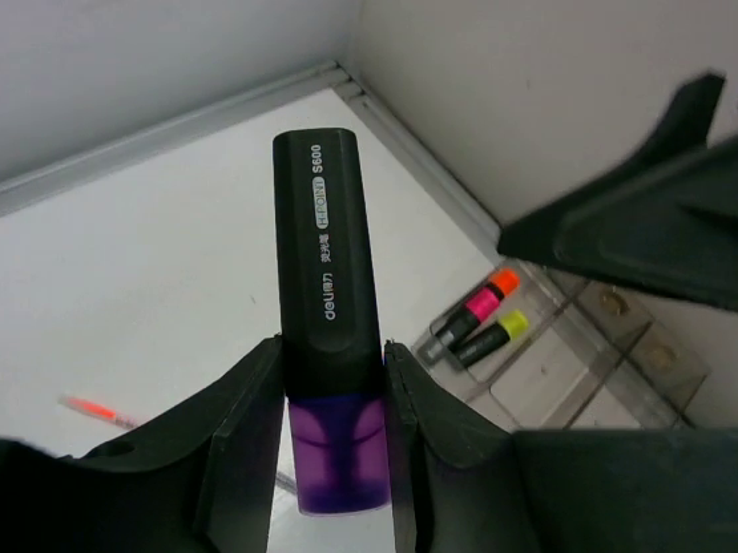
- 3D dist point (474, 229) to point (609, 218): 20.6 in
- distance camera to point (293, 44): 27.8 in
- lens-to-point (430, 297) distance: 23.6 in
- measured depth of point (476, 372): 22.3 in
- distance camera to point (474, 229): 26.4 in
